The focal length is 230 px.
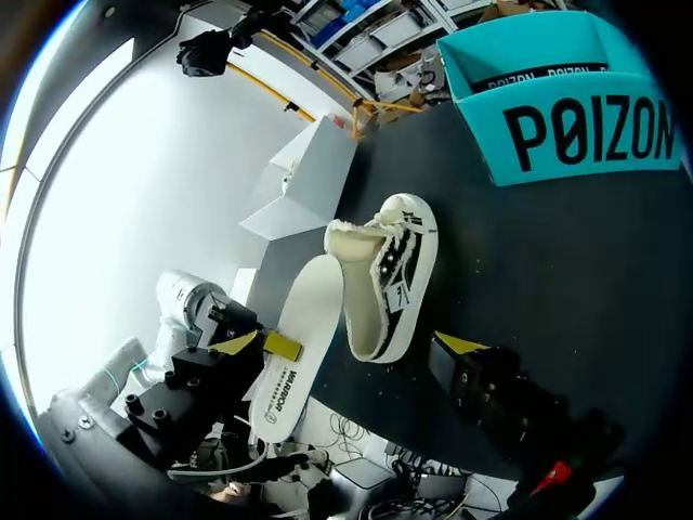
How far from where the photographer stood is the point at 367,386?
0.305m

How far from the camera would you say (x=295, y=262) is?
0.617 m

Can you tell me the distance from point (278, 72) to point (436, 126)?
2121 mm

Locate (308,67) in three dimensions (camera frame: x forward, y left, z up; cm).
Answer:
(170.5, 39.4, 192.9)

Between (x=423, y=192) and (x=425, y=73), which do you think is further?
(x=425, y=73)

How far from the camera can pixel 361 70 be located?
1.742 metres

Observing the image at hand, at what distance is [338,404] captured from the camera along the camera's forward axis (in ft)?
1.072

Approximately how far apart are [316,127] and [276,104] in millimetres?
1601

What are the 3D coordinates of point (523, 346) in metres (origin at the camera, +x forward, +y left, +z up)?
(0.179, -0.193, -0.097)

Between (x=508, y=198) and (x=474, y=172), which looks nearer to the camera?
(x=508, y=198)

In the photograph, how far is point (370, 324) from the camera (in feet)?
0.998

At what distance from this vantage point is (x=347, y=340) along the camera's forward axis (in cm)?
37.3

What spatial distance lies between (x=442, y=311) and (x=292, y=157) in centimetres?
73.5

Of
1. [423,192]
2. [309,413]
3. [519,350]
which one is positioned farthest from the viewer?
[309,413]

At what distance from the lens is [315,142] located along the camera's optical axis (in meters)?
0.530

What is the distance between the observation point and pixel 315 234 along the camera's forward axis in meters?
0.592

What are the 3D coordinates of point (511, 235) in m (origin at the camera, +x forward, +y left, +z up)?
(0.235, -0.211, 0.028)

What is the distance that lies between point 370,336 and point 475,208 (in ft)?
0.776

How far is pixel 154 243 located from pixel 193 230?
1.013 ft

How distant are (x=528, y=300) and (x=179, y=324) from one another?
0.517 meters

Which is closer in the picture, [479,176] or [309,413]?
[479,176]

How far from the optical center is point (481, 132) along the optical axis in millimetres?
200

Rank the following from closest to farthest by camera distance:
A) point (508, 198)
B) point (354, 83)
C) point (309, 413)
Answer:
1. point (508, 198)
2. point (309, 413)
3. point (354, 83)
